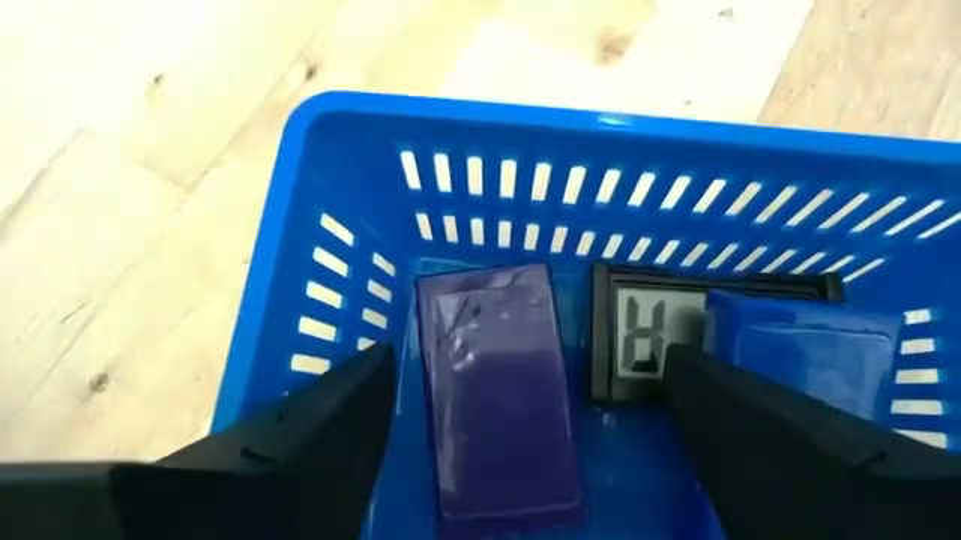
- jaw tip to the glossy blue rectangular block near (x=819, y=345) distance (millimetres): 60
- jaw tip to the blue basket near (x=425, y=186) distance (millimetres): 48
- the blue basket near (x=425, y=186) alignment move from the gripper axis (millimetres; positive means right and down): (-24, -35)
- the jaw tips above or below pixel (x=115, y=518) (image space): above
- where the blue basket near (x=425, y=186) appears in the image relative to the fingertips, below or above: above
